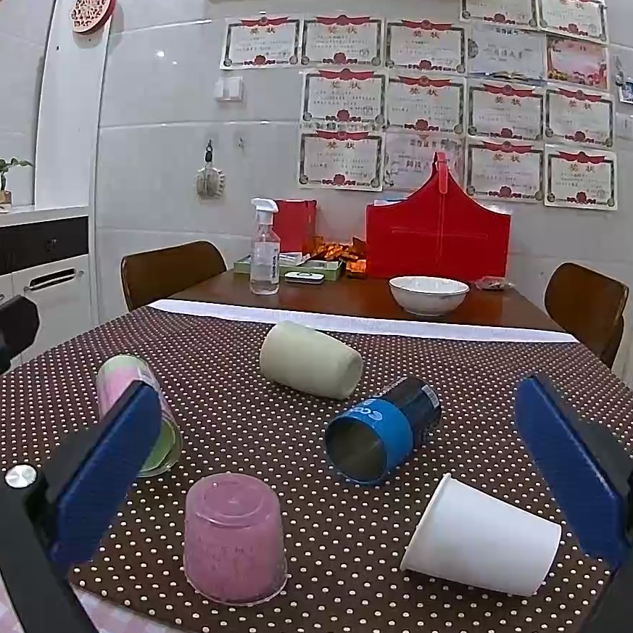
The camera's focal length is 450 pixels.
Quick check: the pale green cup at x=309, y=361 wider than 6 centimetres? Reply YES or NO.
YES.
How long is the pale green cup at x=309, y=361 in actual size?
Approx. 12.1 centimetres.
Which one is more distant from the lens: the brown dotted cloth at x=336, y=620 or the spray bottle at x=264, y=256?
The spray bottle.
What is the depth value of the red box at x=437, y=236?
Approx. 123.4 centimetres.
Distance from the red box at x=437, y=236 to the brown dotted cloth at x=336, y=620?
Approx. 110.4 centimetres.
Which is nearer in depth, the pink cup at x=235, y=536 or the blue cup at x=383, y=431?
The pink cup.
